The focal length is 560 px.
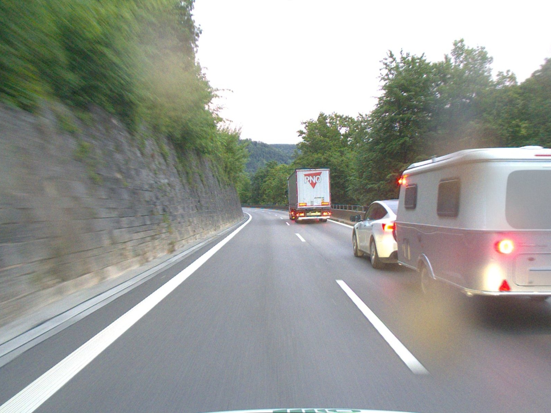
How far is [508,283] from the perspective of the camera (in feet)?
19.6

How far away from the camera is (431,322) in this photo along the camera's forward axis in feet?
23.7

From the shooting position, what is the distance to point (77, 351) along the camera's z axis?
19.4ft

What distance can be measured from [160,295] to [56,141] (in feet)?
11.9

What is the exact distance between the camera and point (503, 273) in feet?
19.7

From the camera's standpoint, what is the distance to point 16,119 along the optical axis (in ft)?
30.2

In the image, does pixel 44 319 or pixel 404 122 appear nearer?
pixel 44 319

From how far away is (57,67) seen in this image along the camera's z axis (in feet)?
38.0

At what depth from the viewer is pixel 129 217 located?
47.0 feet

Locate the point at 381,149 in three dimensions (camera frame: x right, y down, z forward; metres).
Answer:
(12.36, -6.39, 64.57)

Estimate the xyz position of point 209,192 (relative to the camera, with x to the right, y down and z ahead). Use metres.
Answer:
(-4.18, -0.83, 35.11)

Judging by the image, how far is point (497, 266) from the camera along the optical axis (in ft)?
19.9

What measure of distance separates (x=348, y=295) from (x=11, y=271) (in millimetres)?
5136

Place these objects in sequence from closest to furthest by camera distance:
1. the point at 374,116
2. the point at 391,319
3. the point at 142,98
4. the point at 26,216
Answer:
the point at 391,319
the point at 26,216
the point at 142,98
the point at 374,116

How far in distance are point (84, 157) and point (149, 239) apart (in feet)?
14.3

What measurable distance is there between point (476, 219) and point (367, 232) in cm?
783

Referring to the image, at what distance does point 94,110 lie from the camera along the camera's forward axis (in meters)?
14.1

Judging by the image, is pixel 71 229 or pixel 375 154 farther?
pixel 375 154

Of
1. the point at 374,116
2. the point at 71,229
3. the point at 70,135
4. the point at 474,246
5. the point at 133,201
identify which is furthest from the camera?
the point at 374,116

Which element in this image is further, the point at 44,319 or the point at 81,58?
the point at 81,58

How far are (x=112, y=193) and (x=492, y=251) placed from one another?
971 centimetres

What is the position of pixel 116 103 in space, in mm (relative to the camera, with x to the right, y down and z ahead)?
(-4658, -2898, 16407)

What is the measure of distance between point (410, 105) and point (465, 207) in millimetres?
57365
